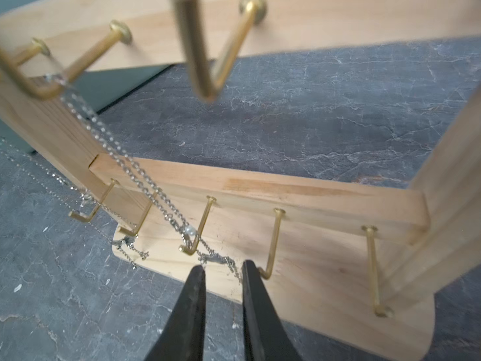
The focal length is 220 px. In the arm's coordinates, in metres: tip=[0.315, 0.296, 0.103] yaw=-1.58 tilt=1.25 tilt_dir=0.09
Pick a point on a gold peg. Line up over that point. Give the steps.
Gold peg: pixel (370, 234)
Spot straight below the gripper: (256, 325)
Error right in the picture ≈ 0.067 m
Error up in the picture ≈ 0.017 m
Picture right, in the arm's axes = (cos(yaw), sin(yaw)) = (cos(-1.58), sin(-1.58)) = (-0.009, -1.000)
Picture up, in the arm's axes = (-sin(yaw), cos(yaw)) = (1.000, -0.009)
Move = error right · picture right + error up · picture up = 0.067 · (-0.009, -1.000) + 0.017 · (1.000, -0.009) = (0.016, -0.067) m
Target = tip + move = (0.315, 0.296) + (0.016, -0.067) = (0.331, 0.229) m
Length of the move = √(0.016² + (-0.067)²) = 0.069 m
Lined up already (within 0.02 m)? 0.069 ≥ 0.02, so no
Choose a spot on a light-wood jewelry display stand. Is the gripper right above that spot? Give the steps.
Light-wood jewelry display stand: pixel (335, 290)
Spot straight below the gripper: (256, 325)
Error right in the picture ≈ 0.057 m
Error up in the picture ≈ 0.015 m
Picture right, in the arm's axes = (cos(yaw), sin(yaw)) = (cos(-1.58), sin(-1.58)) = (-0.009, -1.000)
Picture up, in the arm's axes = (-sin(yaw), cos(yaw)) = (1.000, -0.009)
Move = error right · picture right + error up · picture up = 0.057 · (-0.009, -1.000) + 0.015 · (1.000, -0.009) = (0.014, -0.057) m
Target = tip + move = (0.315, 0.296) + (0.014, -0.057) = (0.329, 0.239) m
Length of the move = √(0.014² + (-0.057)²) = 0.059 m
Lined up (within 0.02 m)? 0.059 ≥ 0.02, so no
